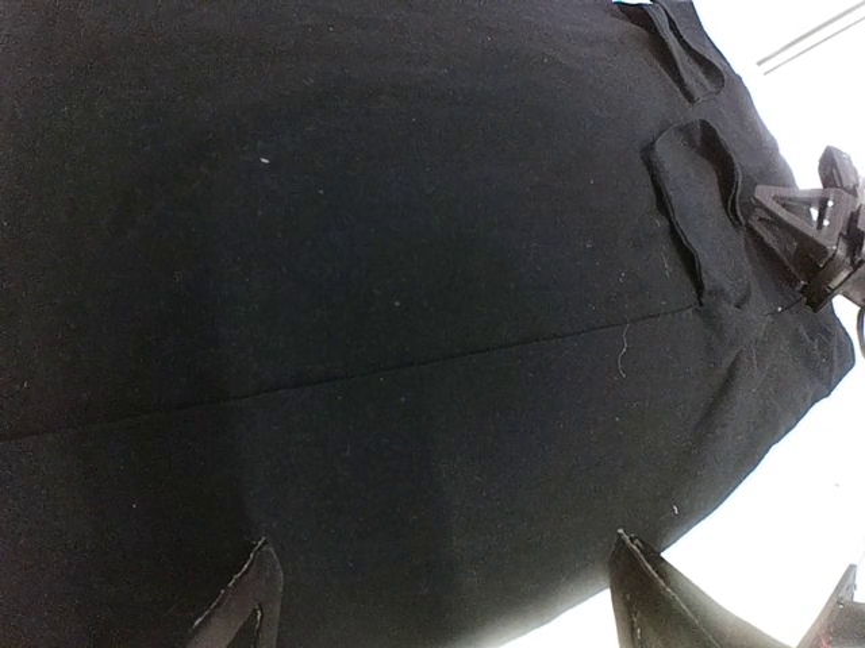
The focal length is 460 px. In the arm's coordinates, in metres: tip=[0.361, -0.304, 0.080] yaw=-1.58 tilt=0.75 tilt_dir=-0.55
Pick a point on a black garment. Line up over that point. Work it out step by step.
Black garment: at (392, 289)
Spot straight below the gripper: (361, 514)
Error right in the picture ≈ 0.012 m
Error up in the picture ≈ 0.085 m
Picture right, in the arm's axes = (cos(yaw), sin(yaw)) = (cos(-1.58), sin(-1.58)) = (-0.009, -1.000)
Picture up, in the arm's axes = (-sin(yaw), cos(yaw)) = (1.000, -0.009)
Move = error right * picture right + error up * picture up = 0.012 * (-0.009, -1.000) + 0.085 * (1.000, -0.009) = (0.085, -0.013) m
Goal = tip + move = (0.361, -0.304) + (0.085, -0.013) = (0.446, -0.317) m
Length of the move = sqrt(0.085^2 + (-0.013)^2) = 0.086 m
Already lined up (within 0.02 m)? 0.086 >= 0.02, so no
